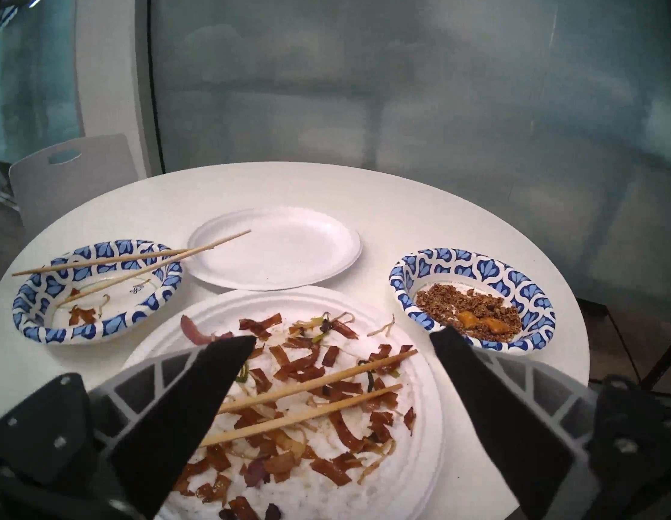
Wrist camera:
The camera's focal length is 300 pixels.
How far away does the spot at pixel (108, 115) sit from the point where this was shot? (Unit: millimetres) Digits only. 1128
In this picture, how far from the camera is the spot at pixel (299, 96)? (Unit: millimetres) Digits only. 893
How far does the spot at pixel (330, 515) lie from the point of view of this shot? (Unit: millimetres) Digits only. 161
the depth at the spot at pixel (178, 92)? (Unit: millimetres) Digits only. 1032
